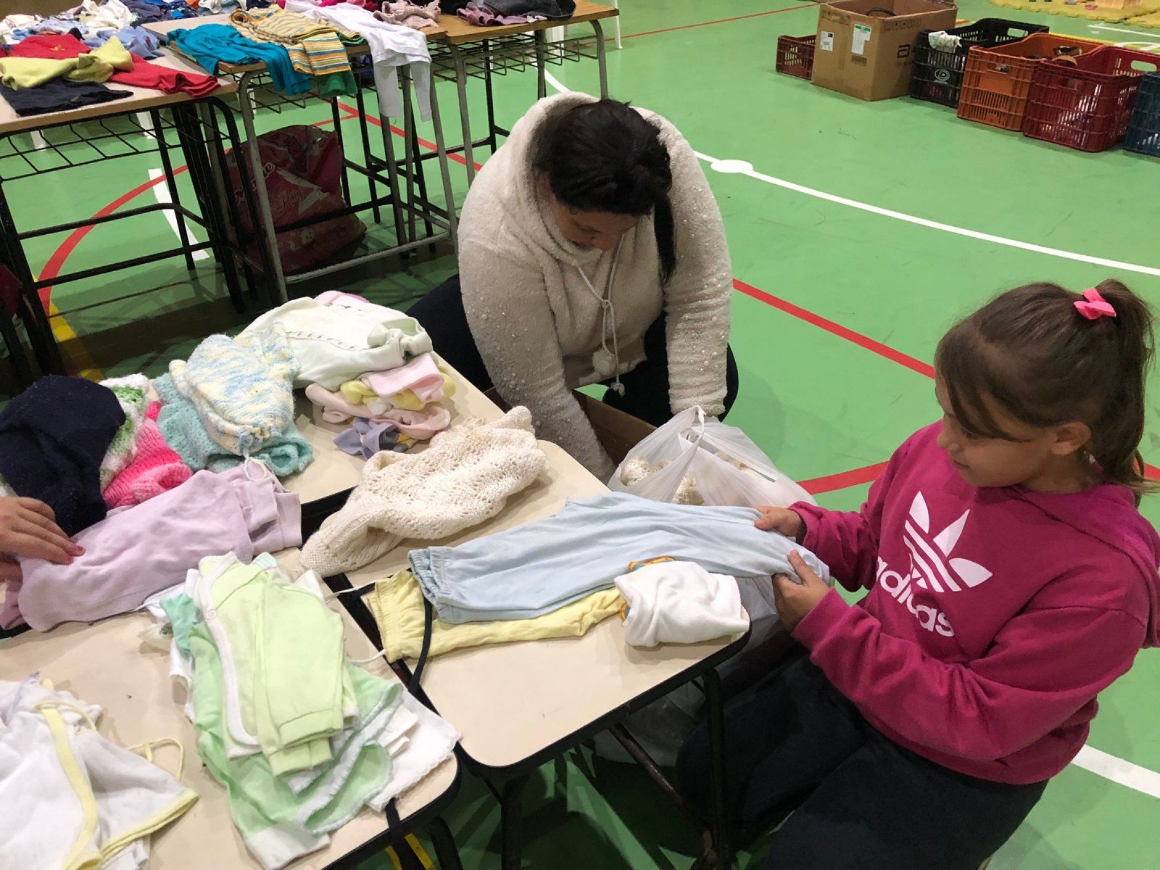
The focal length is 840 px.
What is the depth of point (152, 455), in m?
1.433
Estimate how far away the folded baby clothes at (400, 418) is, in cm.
162.5
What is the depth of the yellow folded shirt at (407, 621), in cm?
120.7
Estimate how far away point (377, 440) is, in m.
1.586
